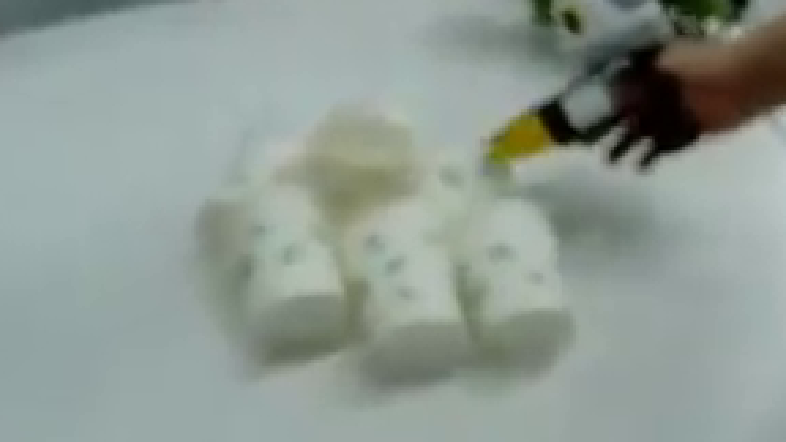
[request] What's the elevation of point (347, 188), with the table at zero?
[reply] 6.7 cm
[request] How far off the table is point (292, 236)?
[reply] 5.8 cm
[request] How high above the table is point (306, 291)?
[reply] 5.0 cm
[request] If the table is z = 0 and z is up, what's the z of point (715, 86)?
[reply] 14.7 cm
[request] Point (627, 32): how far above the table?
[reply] 16.6 cm
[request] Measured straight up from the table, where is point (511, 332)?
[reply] 3.1 cm
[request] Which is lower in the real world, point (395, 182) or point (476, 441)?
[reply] point (476, 441)
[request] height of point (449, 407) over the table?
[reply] 0.0 cm
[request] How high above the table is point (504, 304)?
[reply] 4.5 cm
